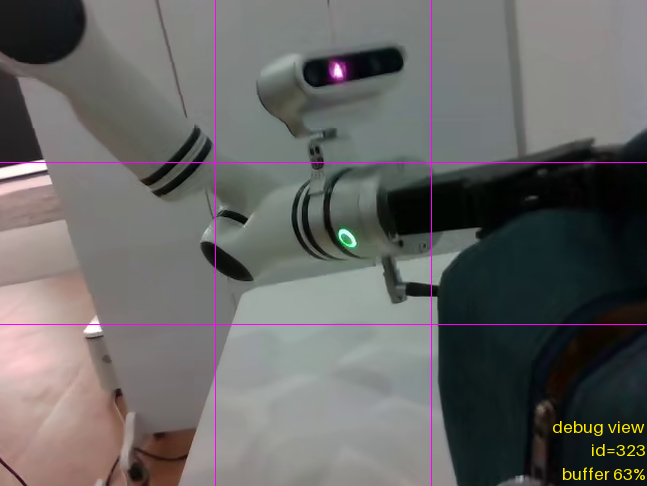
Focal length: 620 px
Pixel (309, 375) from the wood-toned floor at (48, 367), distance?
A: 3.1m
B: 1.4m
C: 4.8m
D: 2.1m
D
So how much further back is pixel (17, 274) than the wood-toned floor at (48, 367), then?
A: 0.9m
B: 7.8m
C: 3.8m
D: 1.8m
A
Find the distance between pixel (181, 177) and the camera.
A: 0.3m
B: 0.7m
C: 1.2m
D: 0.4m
D
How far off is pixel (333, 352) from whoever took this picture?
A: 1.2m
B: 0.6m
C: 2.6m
B
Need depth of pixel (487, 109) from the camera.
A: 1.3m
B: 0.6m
A
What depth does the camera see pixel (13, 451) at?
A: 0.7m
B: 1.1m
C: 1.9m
C
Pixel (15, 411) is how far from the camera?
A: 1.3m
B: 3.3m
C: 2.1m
C
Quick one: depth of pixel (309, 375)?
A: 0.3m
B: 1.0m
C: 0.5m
C
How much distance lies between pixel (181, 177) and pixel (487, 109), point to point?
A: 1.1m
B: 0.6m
A
